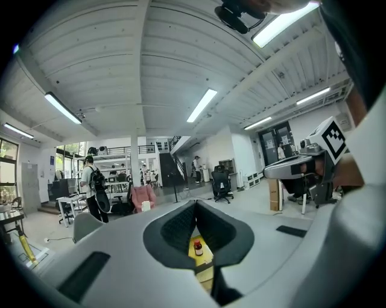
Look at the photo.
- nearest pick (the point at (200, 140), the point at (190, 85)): the point at (190, 85)
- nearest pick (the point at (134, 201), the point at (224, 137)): the point at (134, 201)
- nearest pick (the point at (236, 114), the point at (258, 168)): the point at (236, 114)
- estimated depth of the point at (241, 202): 232 centimeters
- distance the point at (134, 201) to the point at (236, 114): 422 centimeters
